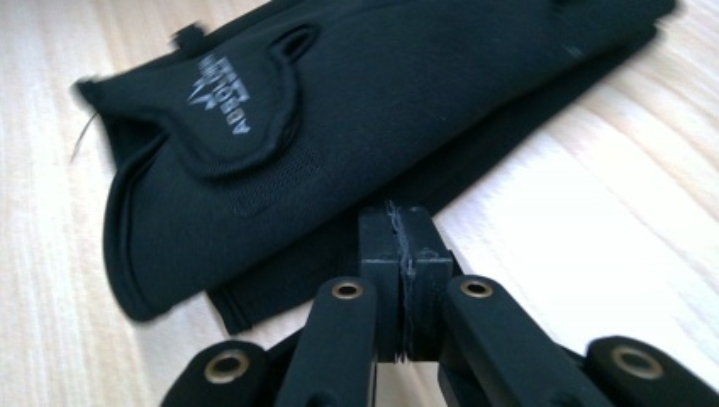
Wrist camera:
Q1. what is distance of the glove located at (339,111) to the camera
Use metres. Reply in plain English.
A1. From where the picture was taken, the glove located at (339,111) is about 0.102 metres away.

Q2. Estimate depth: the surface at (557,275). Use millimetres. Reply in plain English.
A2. The z-distance from the camera to the surface at (557,275) is 107 millimetres.

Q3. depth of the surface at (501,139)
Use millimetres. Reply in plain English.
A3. The depth of the surface at (501,139) is 122 millimetres.

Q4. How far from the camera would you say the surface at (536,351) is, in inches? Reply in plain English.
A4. The distance from the camera to the surface at (536,351) is 2.0 inches.

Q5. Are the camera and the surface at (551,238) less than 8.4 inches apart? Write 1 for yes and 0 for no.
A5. 1

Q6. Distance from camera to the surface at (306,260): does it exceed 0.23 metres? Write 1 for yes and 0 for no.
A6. 0

